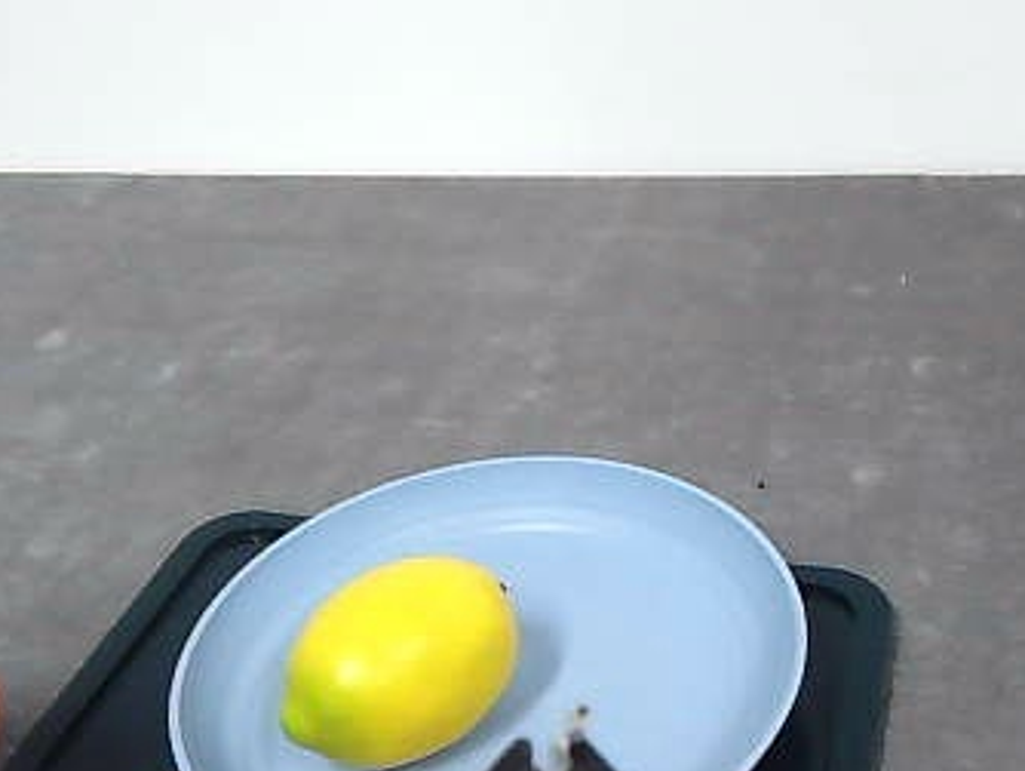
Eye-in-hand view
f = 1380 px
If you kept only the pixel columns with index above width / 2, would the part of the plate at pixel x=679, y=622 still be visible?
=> Yes
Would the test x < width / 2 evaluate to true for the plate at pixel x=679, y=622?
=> No
